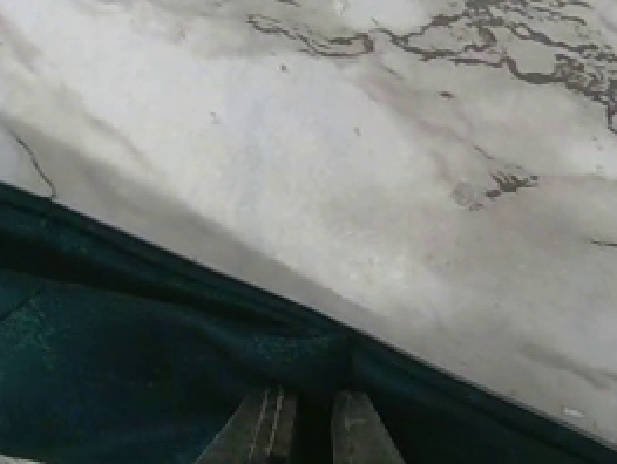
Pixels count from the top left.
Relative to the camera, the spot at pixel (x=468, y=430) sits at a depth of 5.6 inches.
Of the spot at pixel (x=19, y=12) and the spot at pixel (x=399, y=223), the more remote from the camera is the spot at pixel (x=19, y=12).
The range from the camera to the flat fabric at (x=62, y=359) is 5.7 inches.
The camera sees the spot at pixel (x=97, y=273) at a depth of 6.4 inches.
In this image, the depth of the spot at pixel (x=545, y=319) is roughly 5.4 inches.
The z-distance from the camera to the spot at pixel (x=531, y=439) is 5.5 inches.
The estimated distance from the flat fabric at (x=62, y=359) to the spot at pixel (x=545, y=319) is 3.0 inches.
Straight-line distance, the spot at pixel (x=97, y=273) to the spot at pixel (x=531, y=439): 3.1 inches.
